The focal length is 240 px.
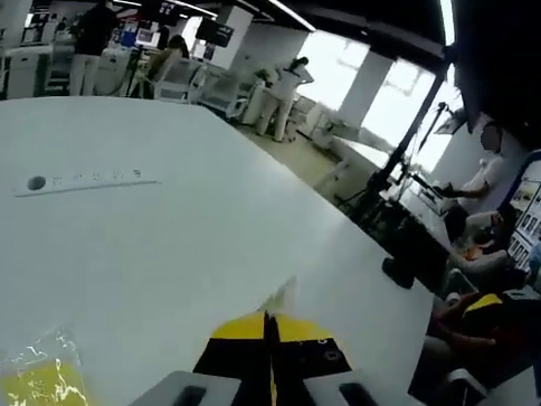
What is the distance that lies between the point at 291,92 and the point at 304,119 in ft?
2.775

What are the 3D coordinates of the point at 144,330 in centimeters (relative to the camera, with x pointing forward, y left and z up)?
(20.0, 13.4, -13.6)

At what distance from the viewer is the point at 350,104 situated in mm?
4461

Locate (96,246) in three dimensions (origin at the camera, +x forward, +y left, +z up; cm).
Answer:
(24.9, 23.1, -5.8)

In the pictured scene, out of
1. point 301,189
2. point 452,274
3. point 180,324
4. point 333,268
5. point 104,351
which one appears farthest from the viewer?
point 452,274

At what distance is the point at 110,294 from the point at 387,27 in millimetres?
4516

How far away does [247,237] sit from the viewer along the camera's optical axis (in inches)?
16.03

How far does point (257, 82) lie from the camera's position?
3.706 meters

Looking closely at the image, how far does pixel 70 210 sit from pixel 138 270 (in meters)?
0.154

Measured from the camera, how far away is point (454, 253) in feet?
4.035

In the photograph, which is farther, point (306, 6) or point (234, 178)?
point (306, 6)

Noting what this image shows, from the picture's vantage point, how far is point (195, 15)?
5.234 meters

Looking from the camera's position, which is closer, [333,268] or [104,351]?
[104,351]

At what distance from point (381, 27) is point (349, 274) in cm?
434.1

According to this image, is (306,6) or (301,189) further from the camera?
(306,6)

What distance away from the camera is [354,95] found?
438.0 cm

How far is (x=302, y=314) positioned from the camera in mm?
311

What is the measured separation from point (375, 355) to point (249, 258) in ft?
0.843

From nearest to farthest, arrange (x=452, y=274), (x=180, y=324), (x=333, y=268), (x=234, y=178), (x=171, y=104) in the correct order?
(x=180, y=324) → (x=333, y=268) → (x=234, y=178) → (x=171, y=104) → (x=452, y=274)

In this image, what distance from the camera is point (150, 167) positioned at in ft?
1.485

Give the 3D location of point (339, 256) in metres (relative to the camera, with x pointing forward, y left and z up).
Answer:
(0.473, -0.144, -0.112)

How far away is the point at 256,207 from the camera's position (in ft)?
1.638

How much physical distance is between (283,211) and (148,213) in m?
0.291
